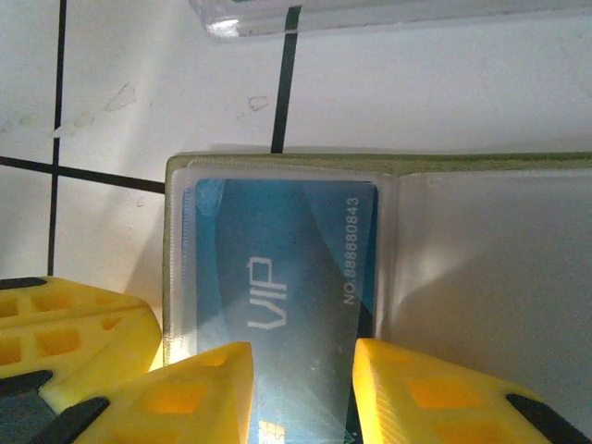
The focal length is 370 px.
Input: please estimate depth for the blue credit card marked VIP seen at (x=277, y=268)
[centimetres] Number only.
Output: 9.7
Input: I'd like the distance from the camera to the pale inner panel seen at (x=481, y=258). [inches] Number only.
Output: 3.2
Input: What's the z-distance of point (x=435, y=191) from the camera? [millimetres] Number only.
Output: 85
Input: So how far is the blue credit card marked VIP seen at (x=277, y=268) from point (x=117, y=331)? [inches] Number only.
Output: 2.1
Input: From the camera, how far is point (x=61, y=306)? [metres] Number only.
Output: 0.115
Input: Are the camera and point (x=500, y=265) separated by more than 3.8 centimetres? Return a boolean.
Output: true
